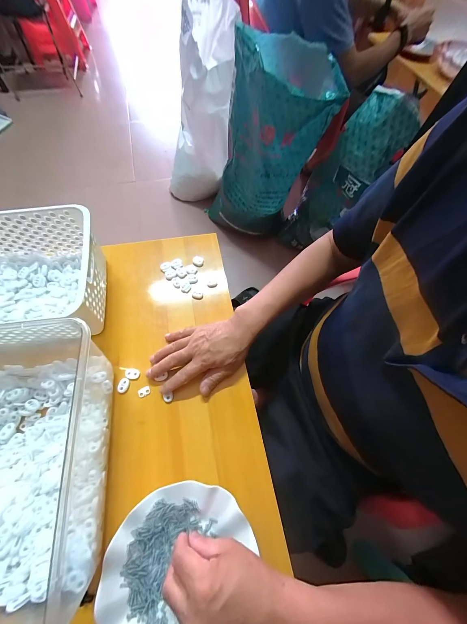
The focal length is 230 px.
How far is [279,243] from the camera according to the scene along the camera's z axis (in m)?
1.123

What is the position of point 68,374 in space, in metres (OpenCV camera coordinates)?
(-0.246, 0.093, 0.349)

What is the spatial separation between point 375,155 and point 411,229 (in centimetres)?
66.5

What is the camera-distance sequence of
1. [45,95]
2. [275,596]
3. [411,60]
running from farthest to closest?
1. [45,95]
2. [411,60]
3. [275,596]

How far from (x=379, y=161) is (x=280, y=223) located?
520 millimetres

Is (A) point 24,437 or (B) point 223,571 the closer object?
(B) point 223,571

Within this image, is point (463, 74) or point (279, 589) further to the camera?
point (463, 74)

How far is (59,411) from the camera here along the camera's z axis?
34.5 cm

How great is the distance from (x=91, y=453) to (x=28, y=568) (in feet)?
0.409

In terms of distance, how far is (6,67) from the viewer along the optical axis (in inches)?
62.72

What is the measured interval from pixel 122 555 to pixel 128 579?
0.026 m

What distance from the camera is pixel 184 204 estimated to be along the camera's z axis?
1.229 metres

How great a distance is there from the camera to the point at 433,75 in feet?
3.327

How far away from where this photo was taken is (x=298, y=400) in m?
0.461

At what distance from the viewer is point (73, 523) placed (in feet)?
0.928

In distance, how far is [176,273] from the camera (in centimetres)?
47.3

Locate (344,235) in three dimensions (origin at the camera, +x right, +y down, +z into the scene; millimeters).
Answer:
(167, -114, 353)

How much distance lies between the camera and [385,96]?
64.4 centimetres

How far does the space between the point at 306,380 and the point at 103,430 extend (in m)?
0.358

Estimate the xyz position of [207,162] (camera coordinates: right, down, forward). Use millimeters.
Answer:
(-117, -677, 1067)

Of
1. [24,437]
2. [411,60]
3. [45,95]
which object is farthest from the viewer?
[45,95]

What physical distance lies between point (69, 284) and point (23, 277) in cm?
7.7

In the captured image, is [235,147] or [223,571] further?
[235,147]
